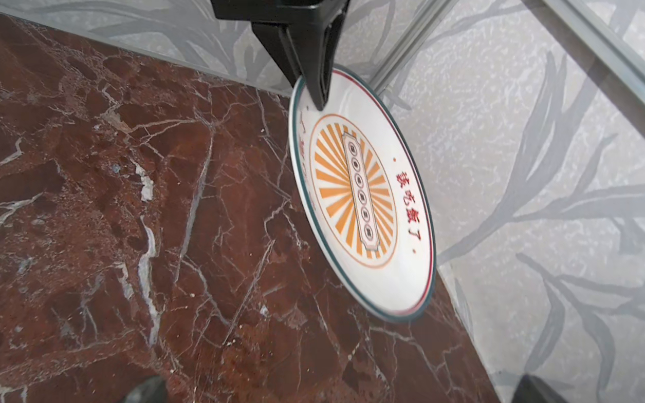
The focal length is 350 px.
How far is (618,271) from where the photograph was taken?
459mm

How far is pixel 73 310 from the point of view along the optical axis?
0.303 meters

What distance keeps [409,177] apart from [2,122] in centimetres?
40.5

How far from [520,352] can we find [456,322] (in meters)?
0.105

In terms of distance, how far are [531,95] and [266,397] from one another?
0.564m

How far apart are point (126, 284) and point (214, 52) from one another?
0.442 meters

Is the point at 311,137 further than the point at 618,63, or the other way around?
the point at 618,63

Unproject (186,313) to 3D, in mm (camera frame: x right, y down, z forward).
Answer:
(-133, 103, 352)

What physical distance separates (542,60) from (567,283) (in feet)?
1.082

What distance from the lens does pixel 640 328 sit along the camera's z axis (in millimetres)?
440

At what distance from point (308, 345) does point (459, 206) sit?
1.288 ft

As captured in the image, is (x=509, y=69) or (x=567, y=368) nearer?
(x=567, y=368)

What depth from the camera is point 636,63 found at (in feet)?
1.400

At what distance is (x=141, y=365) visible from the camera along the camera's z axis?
0.309 m

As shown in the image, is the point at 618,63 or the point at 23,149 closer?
the point at 23,149

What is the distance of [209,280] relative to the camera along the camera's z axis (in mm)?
382

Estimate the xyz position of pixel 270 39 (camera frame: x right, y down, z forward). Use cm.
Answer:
(-3.3, -9.5, 21.8)

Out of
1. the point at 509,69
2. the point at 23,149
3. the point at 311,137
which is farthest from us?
the point at 509,69

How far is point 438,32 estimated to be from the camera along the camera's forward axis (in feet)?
2.275

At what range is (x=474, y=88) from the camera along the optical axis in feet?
2.070

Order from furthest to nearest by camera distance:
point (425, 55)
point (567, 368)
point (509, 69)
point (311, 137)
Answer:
1. point (425, 55)
2. point (509, 69)
3. point (567, 368)
4. point (311, 137)

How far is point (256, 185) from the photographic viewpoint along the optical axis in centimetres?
49.4

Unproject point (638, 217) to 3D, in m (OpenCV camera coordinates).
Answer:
(0.421, 0.019, 0.445)
